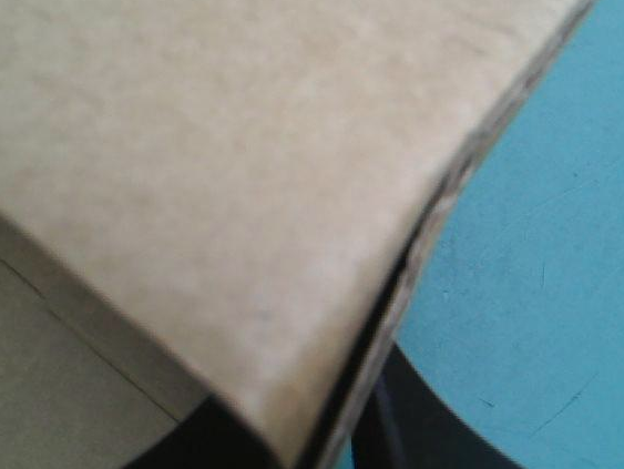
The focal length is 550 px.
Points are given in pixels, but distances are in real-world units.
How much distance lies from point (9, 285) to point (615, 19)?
1.123ft

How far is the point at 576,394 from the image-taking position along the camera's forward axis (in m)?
0.24

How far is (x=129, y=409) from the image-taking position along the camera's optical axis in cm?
23.6

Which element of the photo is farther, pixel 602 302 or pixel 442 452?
pixel 602 302

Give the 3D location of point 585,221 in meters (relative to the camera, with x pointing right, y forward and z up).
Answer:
(0.132, 0.266, 0.007)

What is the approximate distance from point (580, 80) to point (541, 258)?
0.344ft

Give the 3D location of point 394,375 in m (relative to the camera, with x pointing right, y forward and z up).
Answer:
(0.015, 0.098, -0.025)

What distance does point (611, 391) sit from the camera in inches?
9.48

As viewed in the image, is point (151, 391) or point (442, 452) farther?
point (151, 391)

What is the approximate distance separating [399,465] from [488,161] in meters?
0.23

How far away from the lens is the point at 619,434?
23.5 cm

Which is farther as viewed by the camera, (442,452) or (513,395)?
(513,395)

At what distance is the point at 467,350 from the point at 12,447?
19.5cm

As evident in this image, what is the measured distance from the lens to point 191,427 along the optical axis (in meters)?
0.08

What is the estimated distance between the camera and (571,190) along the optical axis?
270mm

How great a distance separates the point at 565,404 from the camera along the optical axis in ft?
0.78

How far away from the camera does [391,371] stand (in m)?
0.10

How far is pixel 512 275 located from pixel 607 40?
5.90 inches

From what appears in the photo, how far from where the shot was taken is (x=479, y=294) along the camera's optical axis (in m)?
0.25

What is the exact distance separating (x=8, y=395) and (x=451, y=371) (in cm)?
18.9

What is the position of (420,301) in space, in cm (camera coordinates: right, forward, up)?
(5.0, 25.2, -3.0)
